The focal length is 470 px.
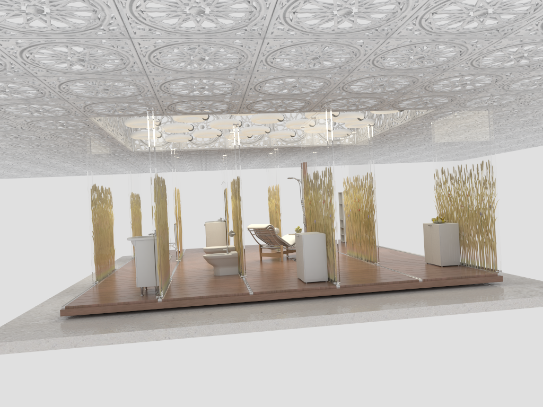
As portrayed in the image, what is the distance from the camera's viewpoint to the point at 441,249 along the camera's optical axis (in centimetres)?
800

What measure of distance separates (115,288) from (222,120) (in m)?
4.38

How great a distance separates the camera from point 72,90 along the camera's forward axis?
19.7ft

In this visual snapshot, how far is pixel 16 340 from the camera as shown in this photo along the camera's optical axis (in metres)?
5.25

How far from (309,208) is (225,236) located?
5055 millimetres

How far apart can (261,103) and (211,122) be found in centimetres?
317

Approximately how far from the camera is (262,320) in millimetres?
5600

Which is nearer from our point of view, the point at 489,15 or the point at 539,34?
the point at 489,15

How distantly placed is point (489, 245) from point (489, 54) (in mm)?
3103

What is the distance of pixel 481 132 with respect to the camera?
7281 millimetres

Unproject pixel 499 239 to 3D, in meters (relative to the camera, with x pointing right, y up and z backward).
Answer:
(3.43, -0.54, -7.08)

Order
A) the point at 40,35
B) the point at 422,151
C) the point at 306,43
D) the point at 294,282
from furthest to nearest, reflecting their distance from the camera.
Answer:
the point at 422,151
the point at 294,282
the point at 306,43
the point at 40,35

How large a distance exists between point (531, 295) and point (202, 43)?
5217mm

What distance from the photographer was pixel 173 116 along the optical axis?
30.5ft

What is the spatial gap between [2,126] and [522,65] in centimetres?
820

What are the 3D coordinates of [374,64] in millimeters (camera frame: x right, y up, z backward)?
(1206, 1636, -5525)

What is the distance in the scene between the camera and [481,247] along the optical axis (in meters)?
7.42

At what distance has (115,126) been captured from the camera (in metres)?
10.2

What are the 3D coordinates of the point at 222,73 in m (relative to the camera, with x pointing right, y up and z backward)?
(-0.58, 1.54, -5.58)

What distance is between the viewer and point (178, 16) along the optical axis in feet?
12.7

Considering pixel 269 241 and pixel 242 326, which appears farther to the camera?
pixel 269 241

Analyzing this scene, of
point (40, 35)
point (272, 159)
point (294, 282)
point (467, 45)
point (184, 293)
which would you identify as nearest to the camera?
point (40, 35)

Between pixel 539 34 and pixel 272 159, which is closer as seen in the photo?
pixel 539 34
